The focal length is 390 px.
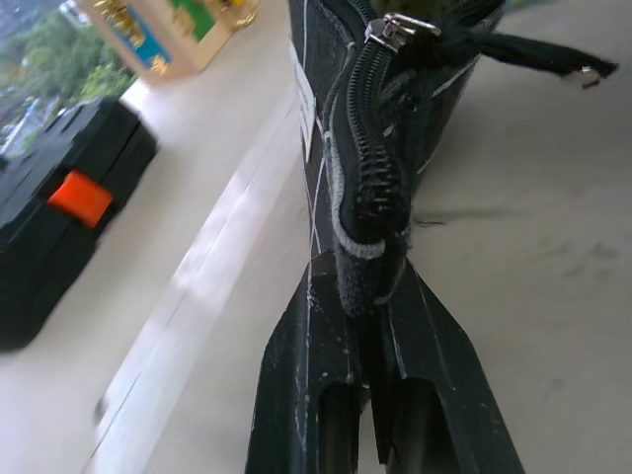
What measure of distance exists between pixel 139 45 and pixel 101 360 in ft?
1.198

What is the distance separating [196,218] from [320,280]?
0.693ft

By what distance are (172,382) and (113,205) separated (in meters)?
0.187

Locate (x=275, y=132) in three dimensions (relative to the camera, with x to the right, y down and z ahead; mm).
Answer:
(-31, -80, 284)

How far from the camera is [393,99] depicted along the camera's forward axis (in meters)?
0.080

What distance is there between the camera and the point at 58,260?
0.271 m

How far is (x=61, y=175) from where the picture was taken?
0.942ft

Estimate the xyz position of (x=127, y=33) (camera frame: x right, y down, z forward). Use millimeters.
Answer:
(-206, -229, 419)

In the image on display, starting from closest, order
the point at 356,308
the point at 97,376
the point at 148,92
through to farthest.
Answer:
the point at 356,308, the point at 97,376, the point at 148,92

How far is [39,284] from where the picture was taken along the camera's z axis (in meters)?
0.259

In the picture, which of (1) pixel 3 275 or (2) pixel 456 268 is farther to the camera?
(1) pixel 3 275

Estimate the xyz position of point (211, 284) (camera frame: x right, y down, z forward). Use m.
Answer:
(-0.058, 0.024, 0.216)

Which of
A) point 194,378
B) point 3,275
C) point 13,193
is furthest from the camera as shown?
point 13,193

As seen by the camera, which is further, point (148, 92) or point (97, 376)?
point (148, 92)

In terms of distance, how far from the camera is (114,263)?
279mm

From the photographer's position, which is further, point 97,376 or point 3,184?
point 3,184

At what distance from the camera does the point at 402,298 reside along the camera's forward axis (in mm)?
69

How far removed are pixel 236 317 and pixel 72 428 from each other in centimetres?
10.2

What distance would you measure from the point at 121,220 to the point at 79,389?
144 mm

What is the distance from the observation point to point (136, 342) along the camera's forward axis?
21.5 centimetres

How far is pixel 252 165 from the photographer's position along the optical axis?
0.272 metres

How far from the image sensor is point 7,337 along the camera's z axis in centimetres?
25.1

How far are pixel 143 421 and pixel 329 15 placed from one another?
0.598 feet
